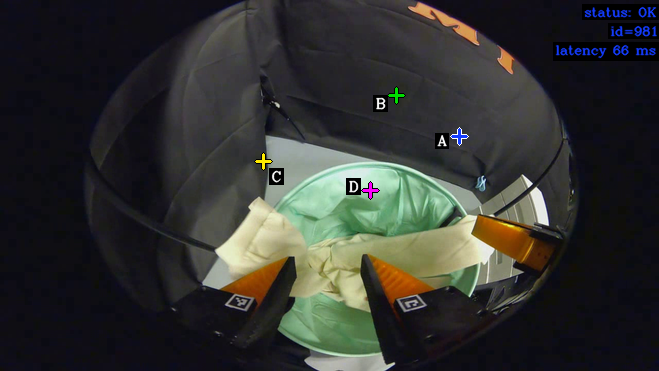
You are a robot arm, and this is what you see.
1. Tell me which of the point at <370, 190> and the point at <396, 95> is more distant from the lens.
the point at <396, 95>
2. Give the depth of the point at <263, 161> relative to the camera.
approximately 719 millimeters
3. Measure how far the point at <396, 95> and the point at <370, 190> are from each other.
approximately 587 millimeters
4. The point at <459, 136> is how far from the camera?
approximately 669 millimeters
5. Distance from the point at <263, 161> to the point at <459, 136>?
approximately 1057 millimeters
